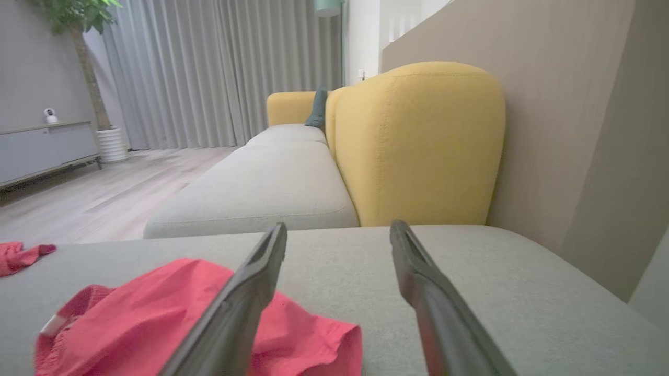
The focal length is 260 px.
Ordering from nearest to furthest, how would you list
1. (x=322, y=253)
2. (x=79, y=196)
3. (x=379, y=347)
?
(x=379, y=347), (x=322, y=253), (x=79, y=196)

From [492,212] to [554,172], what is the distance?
0.190 m

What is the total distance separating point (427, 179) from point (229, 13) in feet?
12.564

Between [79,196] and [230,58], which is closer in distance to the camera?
[79,196]

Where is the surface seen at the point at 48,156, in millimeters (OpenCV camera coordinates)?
(-2416, -441, 2054)

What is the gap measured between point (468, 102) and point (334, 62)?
3449 millimetres

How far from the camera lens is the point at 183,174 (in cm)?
237.5

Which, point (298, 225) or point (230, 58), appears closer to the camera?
point (298, 225)

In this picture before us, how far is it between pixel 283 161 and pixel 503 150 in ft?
2.492

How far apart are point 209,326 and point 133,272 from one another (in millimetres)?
399

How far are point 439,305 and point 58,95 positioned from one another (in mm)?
3918

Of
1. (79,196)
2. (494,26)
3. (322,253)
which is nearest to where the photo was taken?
(322,253)

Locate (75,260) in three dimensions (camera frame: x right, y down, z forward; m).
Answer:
(-0.431, 0.085, 0.410)

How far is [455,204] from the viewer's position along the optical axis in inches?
23.93

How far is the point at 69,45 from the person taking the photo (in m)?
2.583

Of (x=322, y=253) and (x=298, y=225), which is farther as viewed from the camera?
(x=298, y=225)

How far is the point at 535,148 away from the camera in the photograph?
20.50 inches

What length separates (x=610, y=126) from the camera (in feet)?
1.279

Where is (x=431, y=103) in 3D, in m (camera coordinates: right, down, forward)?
(0.198, -0.215, 0.522)

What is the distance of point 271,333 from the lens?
0.208 metres

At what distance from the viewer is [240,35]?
127.94 inches

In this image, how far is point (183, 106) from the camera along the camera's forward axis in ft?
11.398

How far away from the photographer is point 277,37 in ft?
10.840
